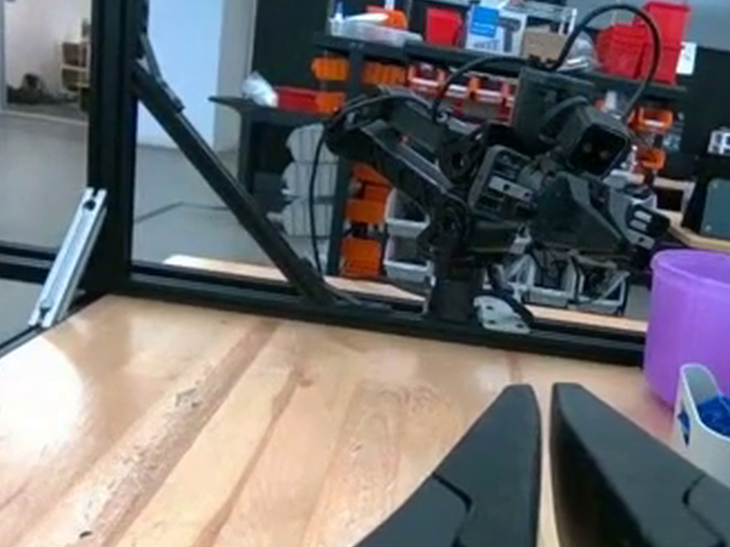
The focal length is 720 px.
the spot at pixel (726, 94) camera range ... 4619 mm
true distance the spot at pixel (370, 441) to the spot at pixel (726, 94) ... 4955 mm
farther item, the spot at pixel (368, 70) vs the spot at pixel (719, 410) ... The spot at pixel (368, 70)
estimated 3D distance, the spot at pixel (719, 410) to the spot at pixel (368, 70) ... 2301 mm
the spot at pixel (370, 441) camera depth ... 529 mm
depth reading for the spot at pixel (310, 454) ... 504 mm
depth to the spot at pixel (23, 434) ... 500 mm
